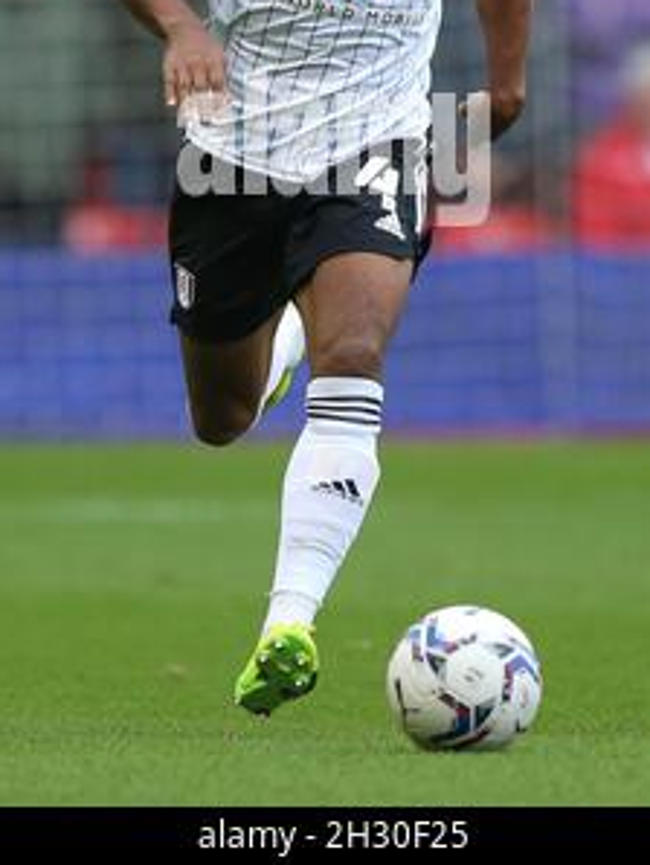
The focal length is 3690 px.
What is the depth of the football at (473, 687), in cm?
743.4
